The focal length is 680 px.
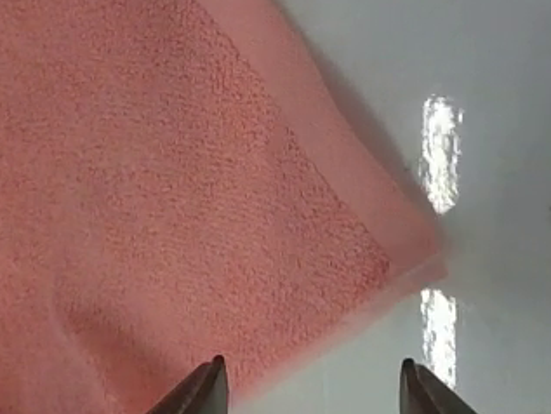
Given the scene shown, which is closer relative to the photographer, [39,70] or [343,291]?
[343,291]

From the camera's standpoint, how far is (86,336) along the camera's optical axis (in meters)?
0.234

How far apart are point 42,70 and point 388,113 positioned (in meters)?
0.116

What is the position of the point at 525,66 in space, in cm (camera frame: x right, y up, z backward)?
(5.6, 3.1, -15.2)

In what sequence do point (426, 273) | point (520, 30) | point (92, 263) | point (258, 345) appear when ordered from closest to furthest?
point (520, 30) < point (426, 273) < point (258, 345) < point (92, 263)

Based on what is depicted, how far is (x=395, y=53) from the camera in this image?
167 mm

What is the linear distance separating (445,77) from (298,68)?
0.040 m

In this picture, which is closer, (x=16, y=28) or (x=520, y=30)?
(x=520, y=30)

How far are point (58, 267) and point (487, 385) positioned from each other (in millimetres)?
150

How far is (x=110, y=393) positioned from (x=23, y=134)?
0.090 m

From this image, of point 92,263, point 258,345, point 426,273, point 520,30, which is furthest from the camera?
point 92,263

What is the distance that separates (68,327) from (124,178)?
5.8cm

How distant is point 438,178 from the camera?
0.168m

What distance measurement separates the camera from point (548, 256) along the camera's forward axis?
0.514ft

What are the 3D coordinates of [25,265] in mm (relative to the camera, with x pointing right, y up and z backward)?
(-87, -21, -241)

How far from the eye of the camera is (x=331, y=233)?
184mm

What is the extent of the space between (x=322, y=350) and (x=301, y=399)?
2.0 centimetres

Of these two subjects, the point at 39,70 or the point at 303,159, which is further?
the point at 39,70

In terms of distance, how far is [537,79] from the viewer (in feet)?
0.496

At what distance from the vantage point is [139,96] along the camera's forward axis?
8.39 inches

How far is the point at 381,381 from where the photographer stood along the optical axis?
7.39 inches

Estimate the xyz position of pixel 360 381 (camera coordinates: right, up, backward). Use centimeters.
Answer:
(2.5, -5.0, -19.1)

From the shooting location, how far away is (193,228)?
0.691ft
